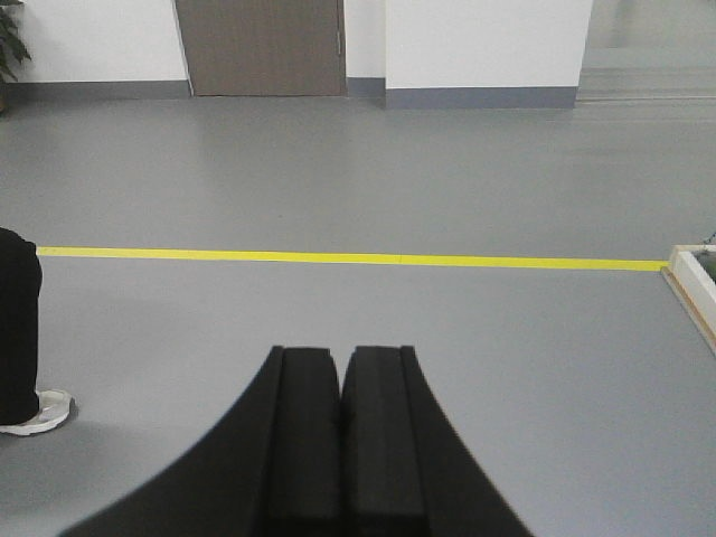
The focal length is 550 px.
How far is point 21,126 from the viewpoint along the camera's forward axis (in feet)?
9.69

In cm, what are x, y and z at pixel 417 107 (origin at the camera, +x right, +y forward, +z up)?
(38.2, 289.5, 70.3)

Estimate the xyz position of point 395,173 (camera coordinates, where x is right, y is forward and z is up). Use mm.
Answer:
(206, 2245, 278)

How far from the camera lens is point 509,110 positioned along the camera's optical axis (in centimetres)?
281.3

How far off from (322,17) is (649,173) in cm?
178.1

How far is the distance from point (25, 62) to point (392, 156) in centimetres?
231.7

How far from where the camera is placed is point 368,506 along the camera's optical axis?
0.09 meters

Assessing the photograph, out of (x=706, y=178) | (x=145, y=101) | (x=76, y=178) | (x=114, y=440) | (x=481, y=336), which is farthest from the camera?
(x=145, y=101)

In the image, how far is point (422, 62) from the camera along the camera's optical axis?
2780 millimetres

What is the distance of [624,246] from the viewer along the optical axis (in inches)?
67.49

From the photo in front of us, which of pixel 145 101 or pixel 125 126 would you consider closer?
pixel 125 126

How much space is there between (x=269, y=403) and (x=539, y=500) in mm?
1081

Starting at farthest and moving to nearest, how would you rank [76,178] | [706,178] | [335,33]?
[335,33], [76,178], [706,178]

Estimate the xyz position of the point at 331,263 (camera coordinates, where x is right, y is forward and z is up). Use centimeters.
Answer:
(-4.0, 171.0, -6.5)

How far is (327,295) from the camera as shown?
62.03 inches

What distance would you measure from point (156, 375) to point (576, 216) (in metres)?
1.41

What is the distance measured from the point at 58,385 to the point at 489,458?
998 mm

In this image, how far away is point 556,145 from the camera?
7.839 ft

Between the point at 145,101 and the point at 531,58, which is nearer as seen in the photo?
the point at 531,58

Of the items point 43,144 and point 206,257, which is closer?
point 206,257

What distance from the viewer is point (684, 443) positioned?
110.8cm

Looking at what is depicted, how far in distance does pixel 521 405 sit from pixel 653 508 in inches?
11.74

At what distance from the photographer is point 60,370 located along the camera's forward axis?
1370 millimetres
